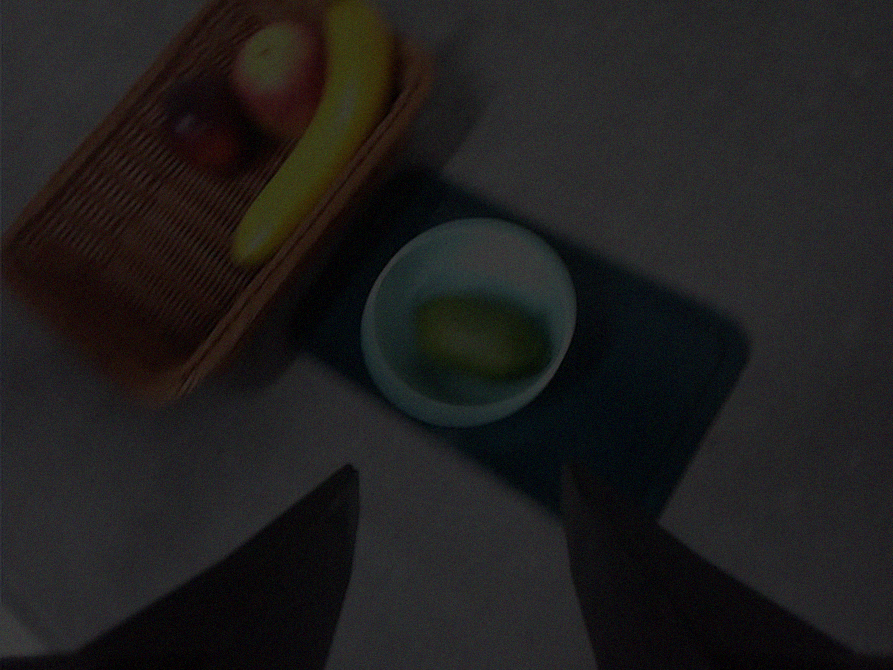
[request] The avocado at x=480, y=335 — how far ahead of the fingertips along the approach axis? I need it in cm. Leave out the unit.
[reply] 22
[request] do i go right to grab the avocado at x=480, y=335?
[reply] Yes
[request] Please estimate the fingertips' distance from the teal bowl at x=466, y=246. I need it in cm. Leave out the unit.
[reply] 27
